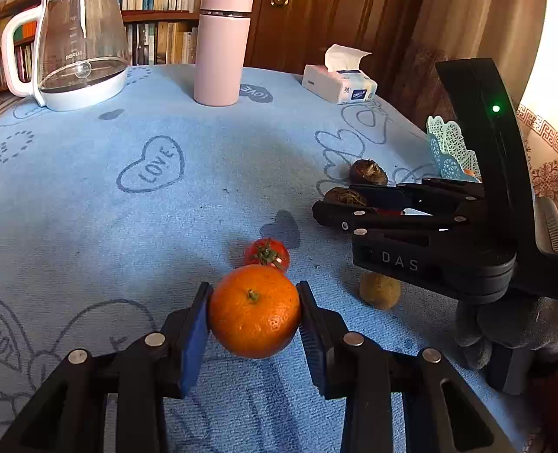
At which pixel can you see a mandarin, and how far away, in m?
(254, 310), 0.094 m

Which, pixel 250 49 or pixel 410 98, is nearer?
pixel 410 98

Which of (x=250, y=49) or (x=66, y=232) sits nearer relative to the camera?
(x=66, y=232)

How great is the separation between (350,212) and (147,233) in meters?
0.137

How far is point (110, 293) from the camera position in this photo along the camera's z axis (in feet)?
0.424

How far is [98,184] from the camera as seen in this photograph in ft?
0.594

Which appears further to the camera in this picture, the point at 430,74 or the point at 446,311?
the point at 430,74

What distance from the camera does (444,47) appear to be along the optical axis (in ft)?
2.123

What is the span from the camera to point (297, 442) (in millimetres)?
98

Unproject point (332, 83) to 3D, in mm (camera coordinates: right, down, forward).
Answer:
(97, -245, 407)

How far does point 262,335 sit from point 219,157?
0.622 feet

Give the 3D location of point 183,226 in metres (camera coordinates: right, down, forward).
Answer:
(-0.066, 0.000, 0.178)

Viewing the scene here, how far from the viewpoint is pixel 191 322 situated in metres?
0.083

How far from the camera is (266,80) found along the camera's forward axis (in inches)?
17.12

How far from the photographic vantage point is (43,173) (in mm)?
169

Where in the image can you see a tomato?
(266, 254)

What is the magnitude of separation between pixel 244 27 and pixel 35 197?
11.65 inches

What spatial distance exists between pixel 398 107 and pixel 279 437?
3.757ft

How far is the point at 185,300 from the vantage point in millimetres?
142
